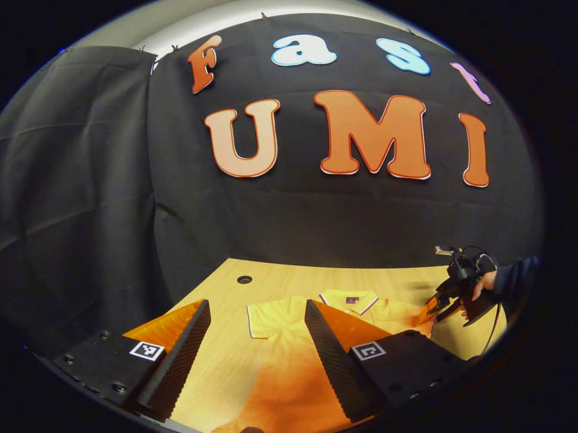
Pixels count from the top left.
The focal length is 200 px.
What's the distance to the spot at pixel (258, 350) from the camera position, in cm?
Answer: 34.8
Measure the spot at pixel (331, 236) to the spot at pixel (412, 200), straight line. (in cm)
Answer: 33.4
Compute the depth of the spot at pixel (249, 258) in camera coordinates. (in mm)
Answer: 815
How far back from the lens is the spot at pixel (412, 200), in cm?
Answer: 56.6
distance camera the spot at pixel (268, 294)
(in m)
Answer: 0.590
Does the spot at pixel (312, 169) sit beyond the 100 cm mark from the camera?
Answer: No.
